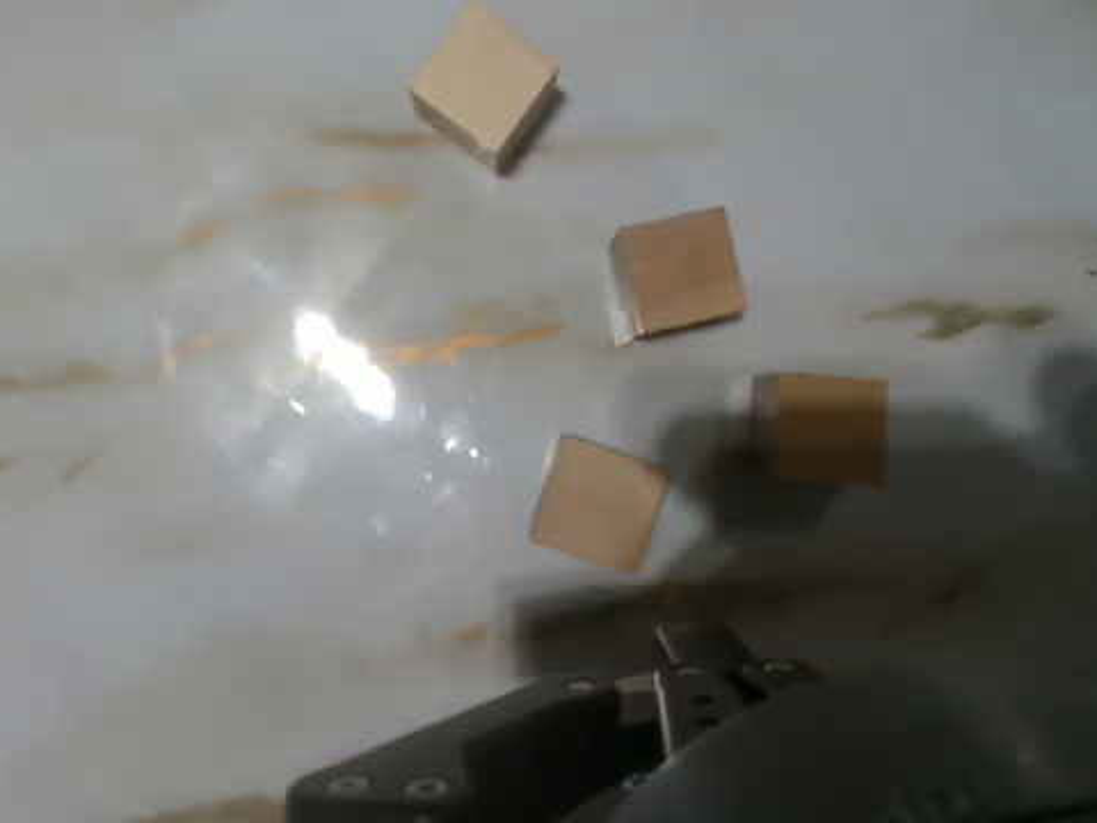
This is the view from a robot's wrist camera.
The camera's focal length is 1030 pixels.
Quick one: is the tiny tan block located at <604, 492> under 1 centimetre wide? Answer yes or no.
no
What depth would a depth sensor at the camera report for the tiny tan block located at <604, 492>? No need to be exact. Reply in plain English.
Roughly 28 centimetres.
